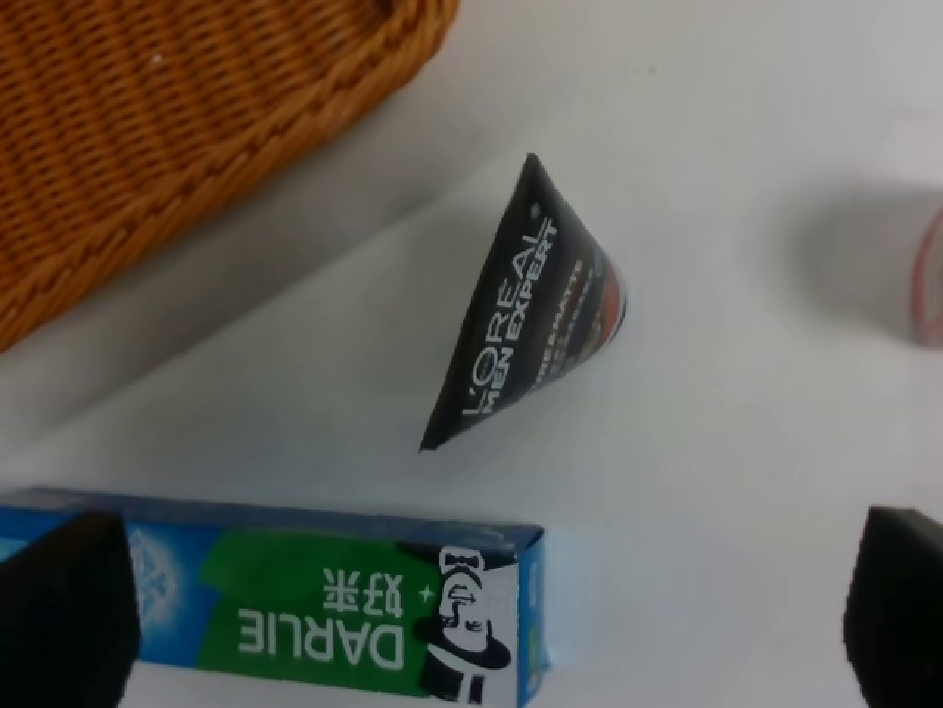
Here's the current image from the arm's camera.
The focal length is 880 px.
Vertically, in the tool's frame, how far is it from the tool tip's line to the box @ [295, 612], in millimetres? Roughly is fine. -> down by 141
Right or left: which way to slide the gripper toward the tube @ [531, 304]? -> right
In the left-right direction, how far is the box @ [295, 612] from the fingers, in millimetres? Roughly is fine. -> left by 69
How far to go forward till I'm level with the tube @ [531, 304], in millimetres? Roughly is fine. Number only. -> 129
Guess how far the box @ [295, 612] is from the lens. Use millimetres. Roughly is fine. Number only. -> 335
